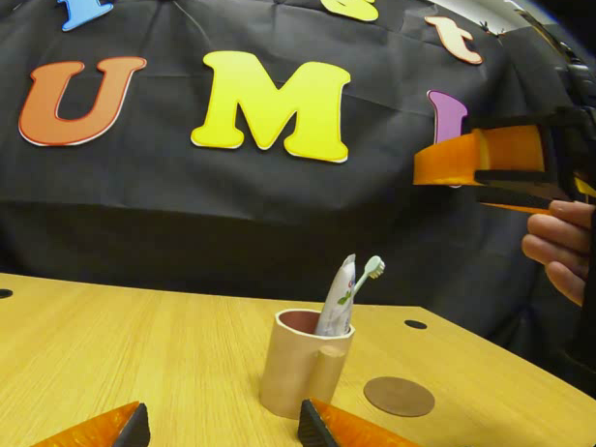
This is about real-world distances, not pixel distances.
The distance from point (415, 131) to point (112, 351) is 804 millimetres.
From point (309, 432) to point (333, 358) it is 106 millimetres.
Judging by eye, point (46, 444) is 54 millimetres from the camera.
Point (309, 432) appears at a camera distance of 110 millimetres.
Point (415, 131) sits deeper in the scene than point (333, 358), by 506 millimetres.
